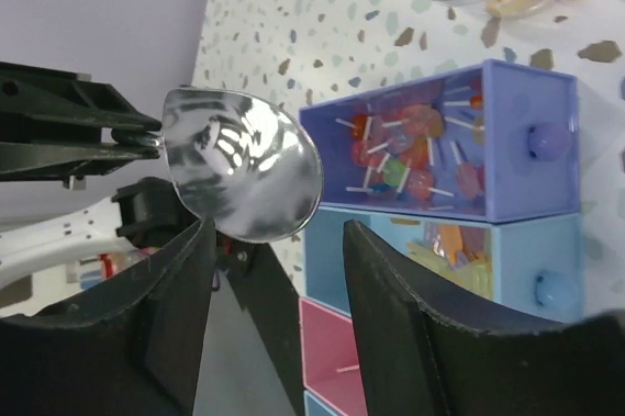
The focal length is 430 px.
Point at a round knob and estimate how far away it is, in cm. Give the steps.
Position in the image: (548, 139)
Opposite edges: (550, 123), (550, 160)
Span in pixels = 160 - 123 = 37 px
Actual span ≈ 1.8 cm
Distance = focal length · actual span / span in pixels = 430 · 1.8 / 37 = 20.9 cm
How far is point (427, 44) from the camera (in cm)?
31.5
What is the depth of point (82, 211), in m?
0.55
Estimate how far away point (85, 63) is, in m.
0.70
